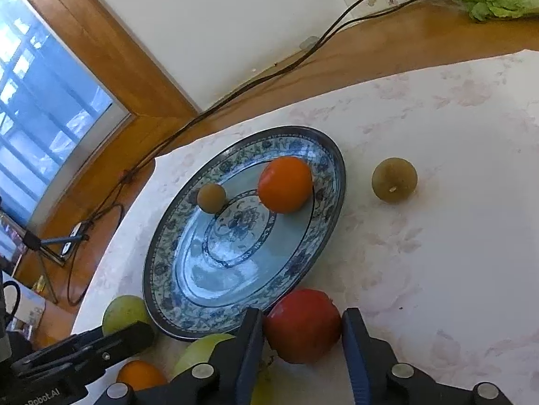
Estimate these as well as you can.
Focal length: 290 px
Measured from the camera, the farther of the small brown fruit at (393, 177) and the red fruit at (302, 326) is the small brown fruit.
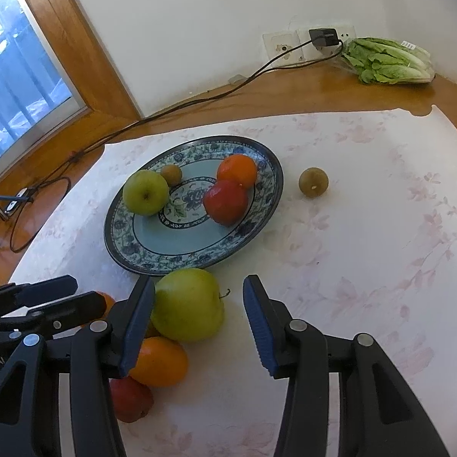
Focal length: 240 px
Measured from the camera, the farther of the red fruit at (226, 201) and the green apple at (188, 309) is the red fruit.
